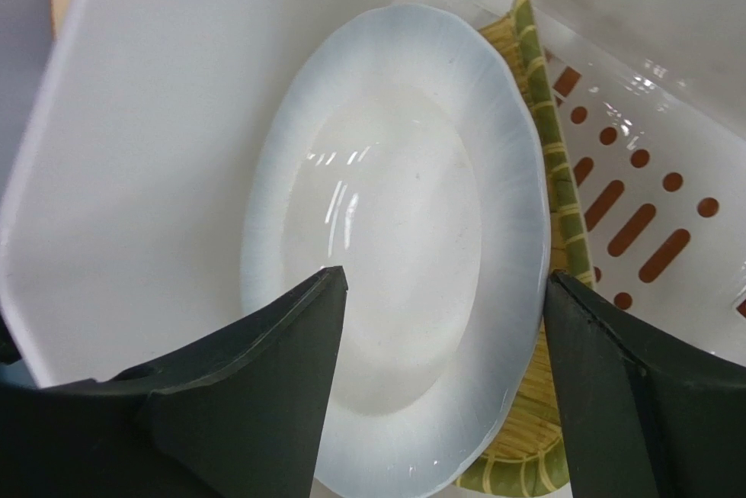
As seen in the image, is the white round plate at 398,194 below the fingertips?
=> No.
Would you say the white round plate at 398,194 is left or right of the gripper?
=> Left for the white round plate at 398,194.
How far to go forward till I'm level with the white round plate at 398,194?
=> Around 70 mm forward.
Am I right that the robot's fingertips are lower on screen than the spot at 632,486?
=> No.
